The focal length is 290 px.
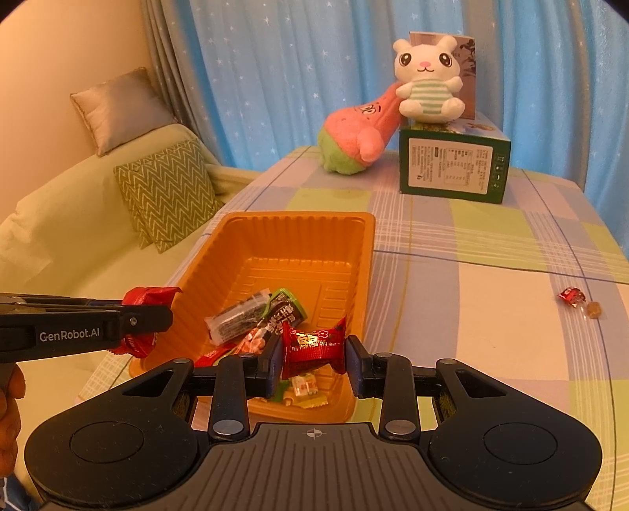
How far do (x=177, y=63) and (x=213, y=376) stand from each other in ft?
5.15

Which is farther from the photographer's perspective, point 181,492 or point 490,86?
point 490,86

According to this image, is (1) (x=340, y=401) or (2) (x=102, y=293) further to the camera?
(2) (x=102, y=293)

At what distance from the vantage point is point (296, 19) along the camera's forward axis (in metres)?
0.70

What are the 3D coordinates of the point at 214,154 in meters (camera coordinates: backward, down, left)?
(-1.380, -0.607, 0.510)

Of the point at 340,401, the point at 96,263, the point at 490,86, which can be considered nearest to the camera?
the point at 340,401

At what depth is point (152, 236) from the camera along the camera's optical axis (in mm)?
1096

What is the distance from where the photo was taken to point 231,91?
108.9 centimetres

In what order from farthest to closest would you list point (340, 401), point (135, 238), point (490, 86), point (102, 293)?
1. point (135, 238)
2. point (102, 293)
3. point (490, 86)
4. point (340, 401)

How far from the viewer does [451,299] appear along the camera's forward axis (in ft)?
1.09

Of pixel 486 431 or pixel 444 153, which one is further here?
pixel 444 153

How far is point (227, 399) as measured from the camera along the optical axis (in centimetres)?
6.8

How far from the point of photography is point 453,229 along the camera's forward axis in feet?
1.39

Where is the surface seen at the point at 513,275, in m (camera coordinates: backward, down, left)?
(-0.339, 0.004, -0.276)

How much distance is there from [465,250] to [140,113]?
1429mm

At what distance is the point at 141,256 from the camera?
1.10 metres

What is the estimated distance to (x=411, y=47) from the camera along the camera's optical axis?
41.4 cm

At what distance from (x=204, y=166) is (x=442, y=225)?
1.10 m

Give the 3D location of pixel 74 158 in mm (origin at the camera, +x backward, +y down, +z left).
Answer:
(-981, -543, 1142)

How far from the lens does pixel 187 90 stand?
1144 mm

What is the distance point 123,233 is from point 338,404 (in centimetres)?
129.3

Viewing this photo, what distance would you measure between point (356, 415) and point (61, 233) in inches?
49.34

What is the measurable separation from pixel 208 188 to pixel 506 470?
134.6 cm
